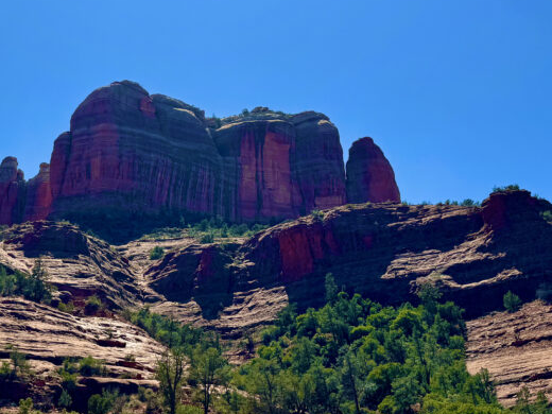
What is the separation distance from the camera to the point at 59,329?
55.8m

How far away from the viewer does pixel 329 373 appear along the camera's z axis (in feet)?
197

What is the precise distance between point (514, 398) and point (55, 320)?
40647mm

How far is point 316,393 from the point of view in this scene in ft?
172

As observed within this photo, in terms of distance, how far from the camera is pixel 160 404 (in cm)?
4199

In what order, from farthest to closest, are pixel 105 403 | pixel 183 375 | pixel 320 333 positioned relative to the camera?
pixel 320 333 → pixel 183 375 → pixel 105 403

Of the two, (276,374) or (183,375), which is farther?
(276,374)

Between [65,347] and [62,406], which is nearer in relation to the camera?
[62,406]

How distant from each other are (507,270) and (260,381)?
39253 mm

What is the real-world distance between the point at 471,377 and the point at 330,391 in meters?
11.3

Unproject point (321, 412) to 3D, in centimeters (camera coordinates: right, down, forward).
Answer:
(337, 1671, 5108)

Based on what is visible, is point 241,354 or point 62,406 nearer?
point 62,406

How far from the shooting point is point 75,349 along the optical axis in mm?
51185

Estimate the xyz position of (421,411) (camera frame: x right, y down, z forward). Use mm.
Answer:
(10786, 15666, 49531)

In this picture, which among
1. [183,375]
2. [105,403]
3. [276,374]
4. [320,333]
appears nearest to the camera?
[105,403]

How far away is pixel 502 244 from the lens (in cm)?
8107

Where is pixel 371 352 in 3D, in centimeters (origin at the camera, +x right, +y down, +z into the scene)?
(974, 1570, 6836)

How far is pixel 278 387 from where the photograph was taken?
47.9m

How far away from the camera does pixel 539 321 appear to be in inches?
2563

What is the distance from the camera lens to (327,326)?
7725 centimetres

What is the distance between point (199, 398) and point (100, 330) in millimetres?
19123

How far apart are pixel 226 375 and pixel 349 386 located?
1053cm

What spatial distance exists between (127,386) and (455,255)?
172ft
